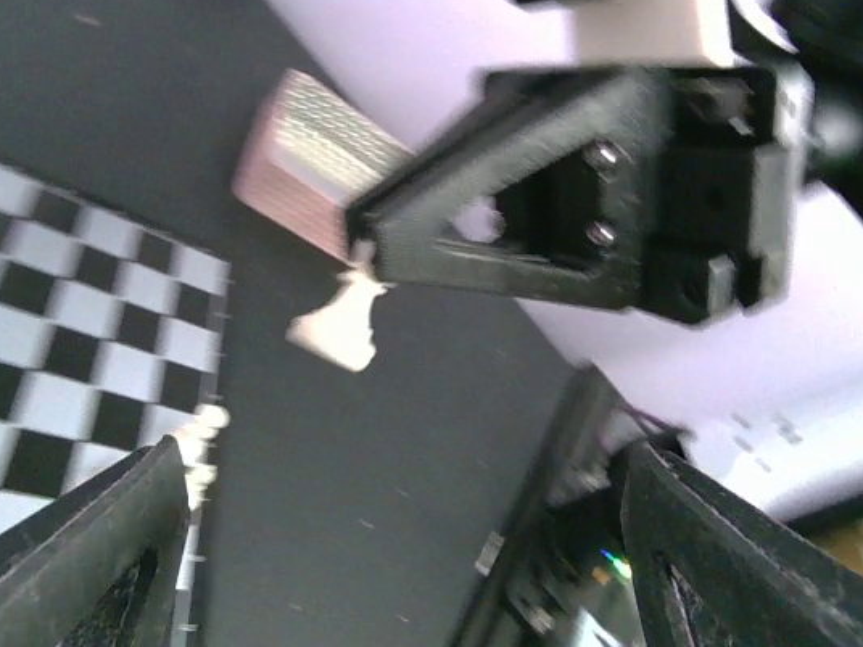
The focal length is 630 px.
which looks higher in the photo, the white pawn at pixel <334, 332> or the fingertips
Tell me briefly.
The white pawn at pixel <334, 332> is higher in the photo.
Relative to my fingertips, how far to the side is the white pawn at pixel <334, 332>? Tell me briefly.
Probably 1.8 centimetres left.
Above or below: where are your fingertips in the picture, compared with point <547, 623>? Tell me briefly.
In the picture, the fingertips are above point <547, 623>.
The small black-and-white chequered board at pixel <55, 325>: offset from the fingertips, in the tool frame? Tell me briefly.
It's 19.3 centimetres left, 10.5 centimetres down and 21.8 centimetres forward.
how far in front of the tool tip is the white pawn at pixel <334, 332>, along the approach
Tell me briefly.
About 5.5 centimetres along the axis.
